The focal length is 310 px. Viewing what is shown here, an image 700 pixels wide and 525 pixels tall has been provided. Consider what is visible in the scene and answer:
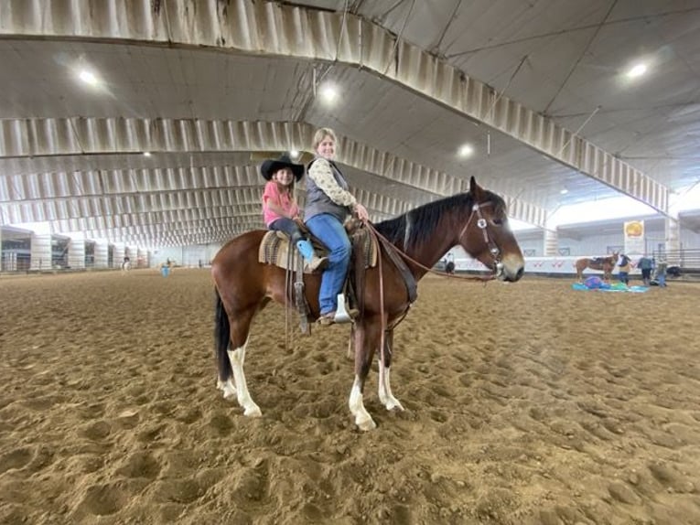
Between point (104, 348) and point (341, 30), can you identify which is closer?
point (104, 348)

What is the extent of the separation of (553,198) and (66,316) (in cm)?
2654

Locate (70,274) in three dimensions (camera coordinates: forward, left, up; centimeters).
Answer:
(2884, 2579, -114)

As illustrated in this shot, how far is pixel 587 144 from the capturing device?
41.4 feet

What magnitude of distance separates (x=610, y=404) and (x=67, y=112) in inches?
569

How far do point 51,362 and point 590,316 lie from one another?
30.5ft

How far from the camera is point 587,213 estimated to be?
25.8 m

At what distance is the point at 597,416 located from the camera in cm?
254

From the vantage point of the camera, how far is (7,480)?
1735 millimetres

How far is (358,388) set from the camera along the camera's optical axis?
2.47 metres

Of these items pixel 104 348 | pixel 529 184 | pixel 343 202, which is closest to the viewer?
pixel 343 202

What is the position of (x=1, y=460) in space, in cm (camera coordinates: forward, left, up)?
(192, 214, -122)

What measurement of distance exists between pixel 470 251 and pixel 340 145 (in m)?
11.7

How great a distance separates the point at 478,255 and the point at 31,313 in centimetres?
991

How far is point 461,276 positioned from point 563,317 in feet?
17.8

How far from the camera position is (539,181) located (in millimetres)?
18359

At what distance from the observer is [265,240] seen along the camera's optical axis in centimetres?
276

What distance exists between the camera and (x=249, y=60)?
7571 millimetres

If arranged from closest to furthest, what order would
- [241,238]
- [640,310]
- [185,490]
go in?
[185,490] < [241,238] < [640,310]

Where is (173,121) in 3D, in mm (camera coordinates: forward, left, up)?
(11094, 6274, 5023)

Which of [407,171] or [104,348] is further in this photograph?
[407,171]

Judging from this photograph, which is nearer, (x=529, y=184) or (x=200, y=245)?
(x=529, y=184)

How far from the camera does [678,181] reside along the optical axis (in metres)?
17.0
